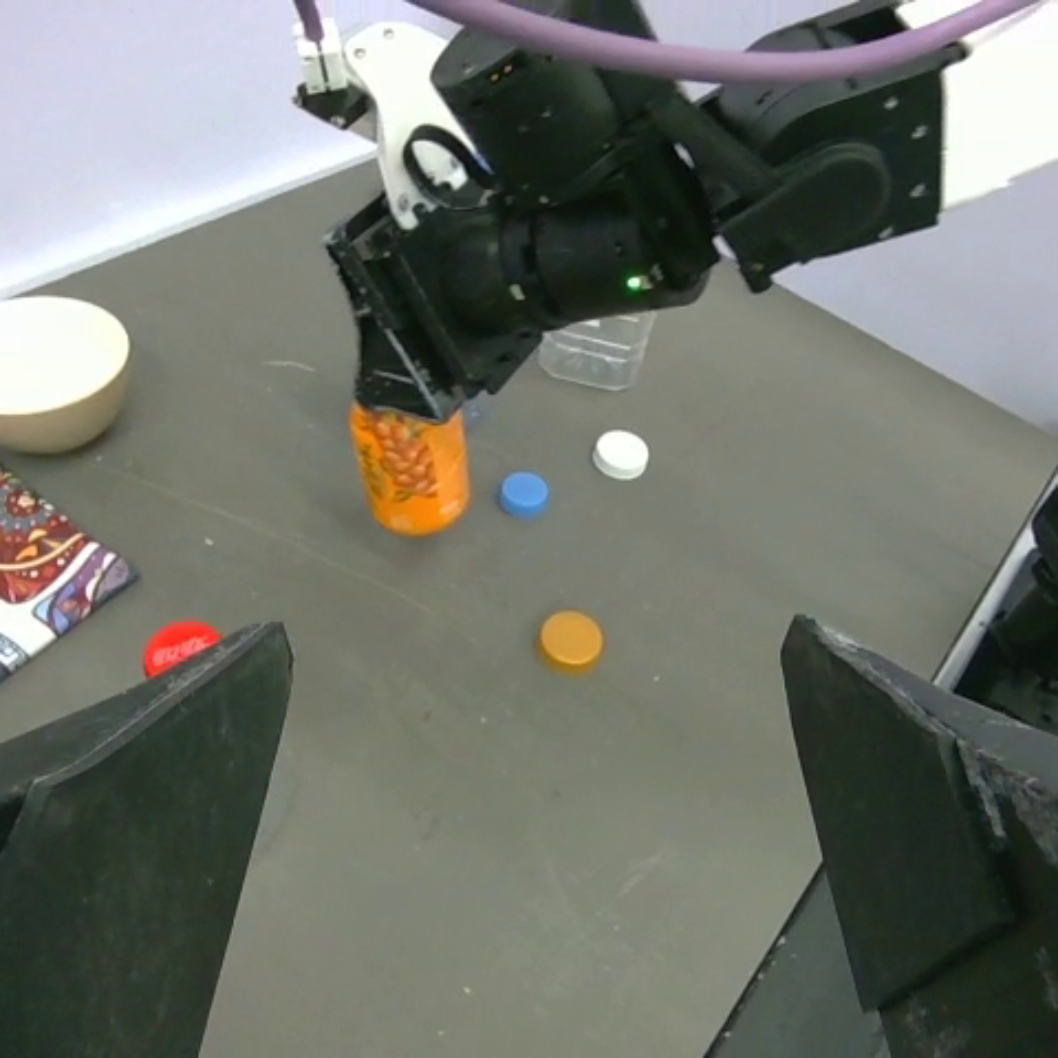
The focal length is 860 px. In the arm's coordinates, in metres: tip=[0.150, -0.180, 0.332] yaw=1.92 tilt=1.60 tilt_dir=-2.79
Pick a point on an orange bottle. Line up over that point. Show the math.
Orange bottle: pixel (411, 457)
Where the gripper would land: (439, 1040)
Error right in the picture ≈ -0.040 m
Error up in the picture ≈ 0.262 m
Picture right, in the arm's axes = (cos(yaw), sin(yaw)) = (cos(1.92), sin(1.92)) = (-0.342, 0.940)
Picture up, in the arm's axes = (-sin(yaw), cos(yaw)) = (-0.940, -0.342)
Move = error right * picture right + error up * picture up = -0.040 * (-0.342, 0.940) + 0.262 * (-0.940, -0.342) = (-0.233, -0.127) m
Target = tip + move = (0.150, -0.180) + (-0.233, -0.127) = (-0.083, -0.307) m
Length of the move = sqrt((-0.233)^2 + (-0.127)^2) = 0.265 m
Lined up to begin with (within 0.02 m)? 0.265 >= 0.02, so no
